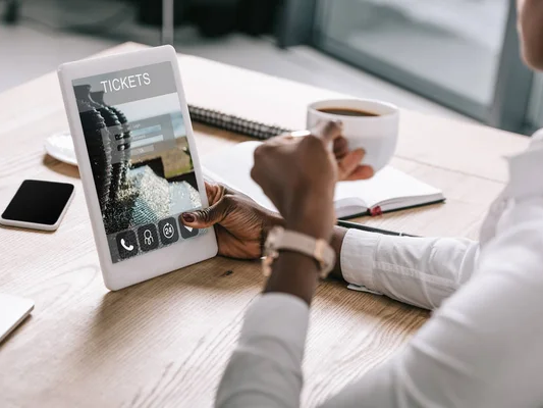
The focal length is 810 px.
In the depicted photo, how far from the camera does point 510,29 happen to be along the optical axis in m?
3.23

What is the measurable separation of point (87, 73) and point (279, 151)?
311mm

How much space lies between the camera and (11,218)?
3.94ft

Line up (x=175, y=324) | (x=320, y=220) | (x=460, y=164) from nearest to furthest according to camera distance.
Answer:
(x=320, y=220) → (x=175, y=324) → (x=460, y=164)

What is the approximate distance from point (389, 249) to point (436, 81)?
2.89 metres

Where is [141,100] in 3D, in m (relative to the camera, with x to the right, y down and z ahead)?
(-0.17, -0.14, 1.08)

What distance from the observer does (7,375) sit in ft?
2.89

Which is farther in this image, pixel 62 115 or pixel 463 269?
pixel 62 115

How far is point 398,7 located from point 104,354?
11.6 feet

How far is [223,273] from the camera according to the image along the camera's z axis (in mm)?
1118

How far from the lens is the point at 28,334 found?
0.96m

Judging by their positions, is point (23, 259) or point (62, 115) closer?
point (23, 259)

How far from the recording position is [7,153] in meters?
1.43

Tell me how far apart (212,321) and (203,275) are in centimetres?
12

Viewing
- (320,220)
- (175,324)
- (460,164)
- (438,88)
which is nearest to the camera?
(320,220)

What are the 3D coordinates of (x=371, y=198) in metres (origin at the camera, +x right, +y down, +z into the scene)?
(0.16, -0.01, 1.31)

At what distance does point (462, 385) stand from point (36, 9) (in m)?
4.71

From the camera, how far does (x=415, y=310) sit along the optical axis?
1.08 m

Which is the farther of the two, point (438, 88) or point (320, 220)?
point (438, 88)

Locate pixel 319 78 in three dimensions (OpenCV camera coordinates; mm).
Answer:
(243, -639, 4098)

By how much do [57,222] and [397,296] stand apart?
0.51 m

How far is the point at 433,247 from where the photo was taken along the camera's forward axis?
1.13m

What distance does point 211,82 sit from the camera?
6.03 ft
